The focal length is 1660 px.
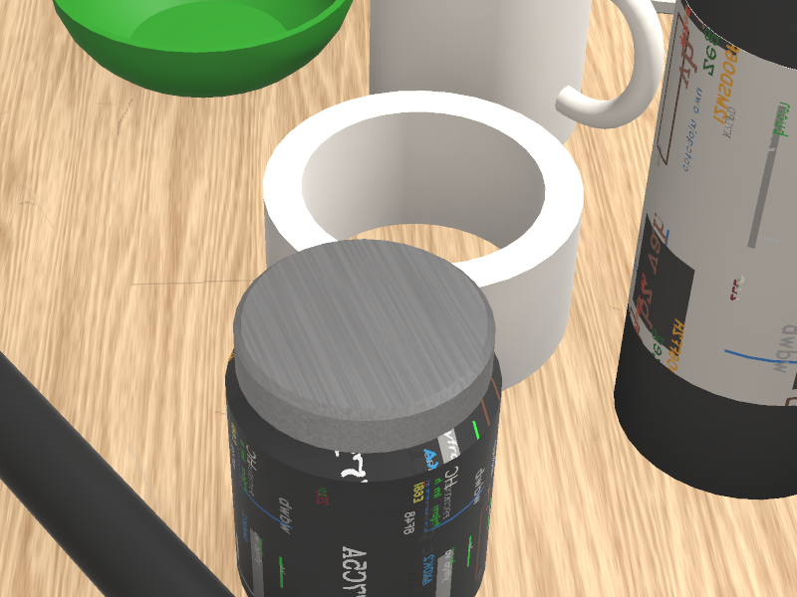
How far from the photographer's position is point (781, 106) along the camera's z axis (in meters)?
0.396

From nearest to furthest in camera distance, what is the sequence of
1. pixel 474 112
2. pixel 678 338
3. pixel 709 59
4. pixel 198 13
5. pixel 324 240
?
pixel 709 59, pixel 678 338, pixel 324 240, pixel 474 112, pixel 198 13

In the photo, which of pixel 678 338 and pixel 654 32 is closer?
pixel 678 338

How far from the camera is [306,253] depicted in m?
0.420

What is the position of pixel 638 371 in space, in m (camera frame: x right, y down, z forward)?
(0.070, 0.021, 0.486)

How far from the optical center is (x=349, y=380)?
0.387 meters

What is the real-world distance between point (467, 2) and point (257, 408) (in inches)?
8.18

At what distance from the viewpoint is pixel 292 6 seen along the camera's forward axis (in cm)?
66.0

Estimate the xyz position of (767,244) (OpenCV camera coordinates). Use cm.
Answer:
(9.4, -1.4, 42.4)

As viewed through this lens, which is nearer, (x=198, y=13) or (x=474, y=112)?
(x=474, y=112)

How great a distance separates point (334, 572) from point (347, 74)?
276 mm

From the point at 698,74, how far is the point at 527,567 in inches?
5.83

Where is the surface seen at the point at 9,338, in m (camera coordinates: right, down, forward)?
(-0.124, 0.013, 0.530)

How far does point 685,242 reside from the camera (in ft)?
1.445

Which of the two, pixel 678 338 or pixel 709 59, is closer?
pixel 709 59

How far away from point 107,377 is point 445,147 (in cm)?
13.5

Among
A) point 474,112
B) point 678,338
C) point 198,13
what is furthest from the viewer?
point 198,13

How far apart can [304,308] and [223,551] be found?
0.098 m

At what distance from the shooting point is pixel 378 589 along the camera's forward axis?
1.374 feet

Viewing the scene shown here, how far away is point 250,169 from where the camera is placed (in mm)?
597

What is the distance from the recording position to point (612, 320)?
54.3 cm

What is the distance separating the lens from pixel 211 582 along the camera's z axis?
1.418 ft

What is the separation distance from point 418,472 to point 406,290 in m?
0.047
